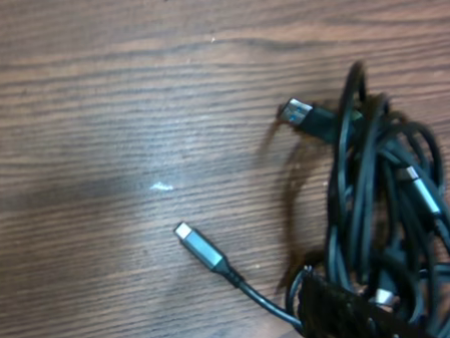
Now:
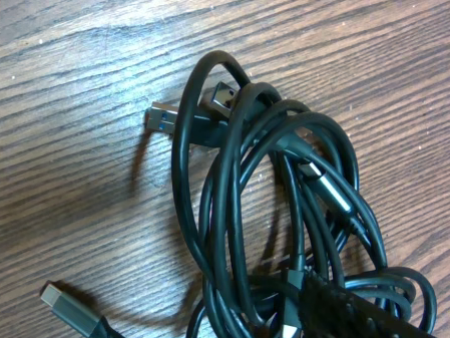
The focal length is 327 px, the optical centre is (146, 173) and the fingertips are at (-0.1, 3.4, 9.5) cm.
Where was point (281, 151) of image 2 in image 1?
[383, 155]
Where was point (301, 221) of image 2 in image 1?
[397, 214]
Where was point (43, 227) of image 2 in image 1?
[187, 175]
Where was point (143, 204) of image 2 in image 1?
[265, 176]
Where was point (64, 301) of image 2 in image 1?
[194, 238]
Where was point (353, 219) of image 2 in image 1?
[439, 221]
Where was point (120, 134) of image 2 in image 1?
[257, 119]
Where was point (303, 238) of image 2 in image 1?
[397, 227]
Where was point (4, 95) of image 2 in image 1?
[180, 72]
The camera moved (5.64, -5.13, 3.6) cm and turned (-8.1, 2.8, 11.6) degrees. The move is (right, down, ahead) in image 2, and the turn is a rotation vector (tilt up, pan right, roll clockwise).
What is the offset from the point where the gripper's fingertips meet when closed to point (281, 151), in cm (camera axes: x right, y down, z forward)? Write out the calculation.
Same point in image 1: (383, 155)
Lens distortion: small
Corrected for the turn = (383, 155) rotated by (8.1, -2.8, -11.6) degrees = (353, 64)
Shift in y = 64 - 151 = -87 px
Pixels from centre = 64 - 173 = -109 px
Depth = (focal length * move down - pixels from centre * move ahead) / shift = (327 * (-5.13) - (-109) * 3.6) / (-87) = (-1677.51 - (-392.4)) / (-87) = -1285.11 / (-87) = 14.8 cm
Right of the camera = (x - centre x) * depth / focal length = (281 - 146) * 14.8 / 327 = 6.1 cm
Down from the camera = (y - centre y) * depth / focal length = (151 - 173) * 14.8 / 327 = -1.0 cm
From the fingertips = (right, down, depth) - fingertips = (6.1, -1.0, 14.8) - (-0.1, 3.4, 9.5) = (6.2, -4.4, 5.3) cm
Is that point where the fingertips would close? no
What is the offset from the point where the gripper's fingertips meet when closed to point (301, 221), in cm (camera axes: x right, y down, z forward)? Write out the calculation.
Same point in image 1: (397, 214)
Lens distortion: small
Corrected for the turn = (397, 214) rotated by (8.1, -2.8, -11.6) degrees = (372, 119)
Shift in y = 119 - 221 = -102 px
Pixels from centre = 119 - 173 = -54 px
Depth = (focal length * move down - pixels from centre * move ahead) / shift = (327 * (-5.13) - (-54) * 3.6) / (-102) = (-1677.51 - (-194.4)) / (-102) = -1483.11 / (-102) = 14.5 cm
Right of the camera = (x - centre x) * depth / focal length = (301 - 146) * 14.5 / 327 = 6.9 cm
Down from the camera = (y - centre y) * depth / focal length = (221 - 173) * 14.5 / 327 = 2.1 cm
From the fingertips = (right, down, depth) - fingertips = (6.9, 2.1, 14.5) - (-0.1, 3.4, 9.5) = (7.0, -1.3, 5.0) cm
Is that point where the fingertips would close? no
